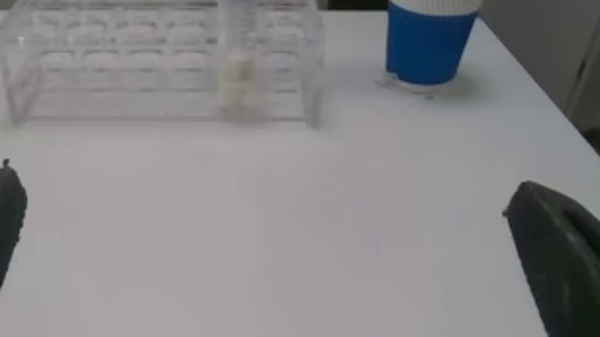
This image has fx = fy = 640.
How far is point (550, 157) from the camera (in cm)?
44.8
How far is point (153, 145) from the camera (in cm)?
46.4
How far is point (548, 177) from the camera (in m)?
0.429
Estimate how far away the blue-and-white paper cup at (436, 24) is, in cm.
48.4
